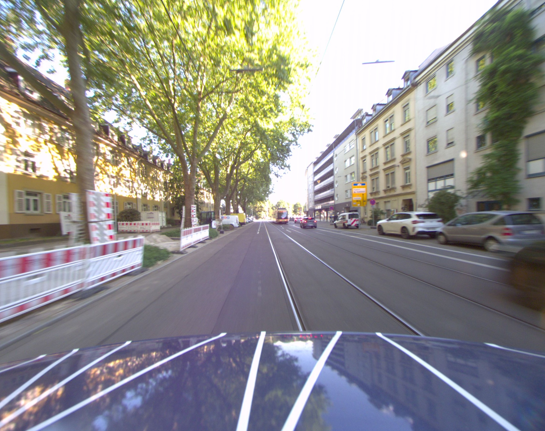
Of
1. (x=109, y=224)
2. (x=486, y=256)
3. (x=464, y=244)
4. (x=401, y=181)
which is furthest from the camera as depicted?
(x=401, y=181)

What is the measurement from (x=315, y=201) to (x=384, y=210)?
38647 mm

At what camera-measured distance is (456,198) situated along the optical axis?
1712 centimetres

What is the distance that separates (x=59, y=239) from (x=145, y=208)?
63.5 feet

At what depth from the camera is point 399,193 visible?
25.9 metres

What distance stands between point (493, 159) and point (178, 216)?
45523 mm

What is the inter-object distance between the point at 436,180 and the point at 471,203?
4032 mm

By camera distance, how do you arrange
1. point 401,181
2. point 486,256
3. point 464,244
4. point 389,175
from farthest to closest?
1. point 389,175
2. point 401,181
3. point 464,244
4. point 486,256

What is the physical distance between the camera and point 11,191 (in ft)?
47.7

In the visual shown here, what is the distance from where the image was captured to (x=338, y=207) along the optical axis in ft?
153

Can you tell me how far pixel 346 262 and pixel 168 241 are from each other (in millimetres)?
12489

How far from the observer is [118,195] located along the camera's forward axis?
84.8 feet

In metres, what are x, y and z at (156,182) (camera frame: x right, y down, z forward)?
(-19.34, -5.43, 36.59)

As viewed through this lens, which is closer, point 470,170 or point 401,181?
point 470,170

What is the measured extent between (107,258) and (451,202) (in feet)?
66.4

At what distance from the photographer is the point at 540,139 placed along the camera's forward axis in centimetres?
1315

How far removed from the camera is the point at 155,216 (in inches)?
1145

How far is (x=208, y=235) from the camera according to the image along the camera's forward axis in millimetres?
16225

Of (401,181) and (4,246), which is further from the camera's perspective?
(401,181)

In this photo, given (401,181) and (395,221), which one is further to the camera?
(401,181)

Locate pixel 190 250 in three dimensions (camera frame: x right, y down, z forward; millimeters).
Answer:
(-4345, 1874, 11608)

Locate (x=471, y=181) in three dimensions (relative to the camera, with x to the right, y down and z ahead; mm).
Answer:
(12798, -2187, 15076)

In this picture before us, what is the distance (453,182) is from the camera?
18969 mm
